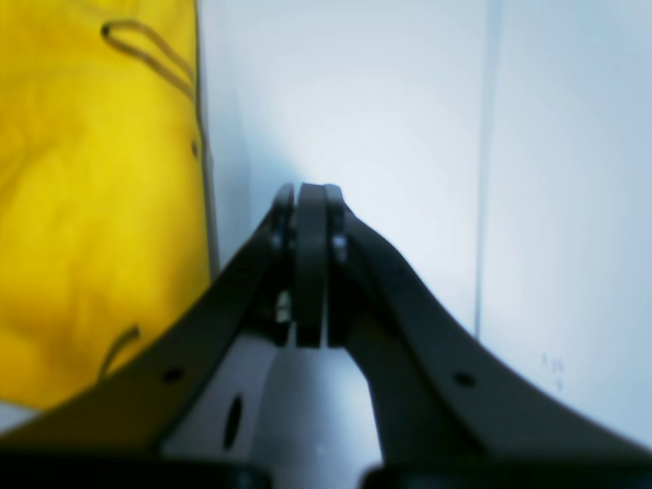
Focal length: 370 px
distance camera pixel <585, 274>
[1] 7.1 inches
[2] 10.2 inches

1

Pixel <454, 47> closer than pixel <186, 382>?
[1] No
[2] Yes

1

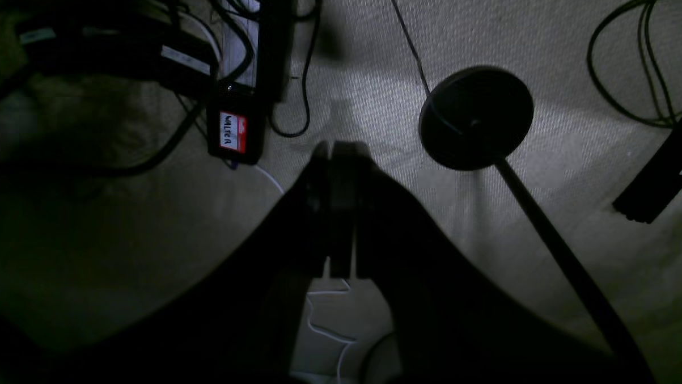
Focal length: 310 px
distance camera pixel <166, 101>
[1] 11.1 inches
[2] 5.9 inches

1

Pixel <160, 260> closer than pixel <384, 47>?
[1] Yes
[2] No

2

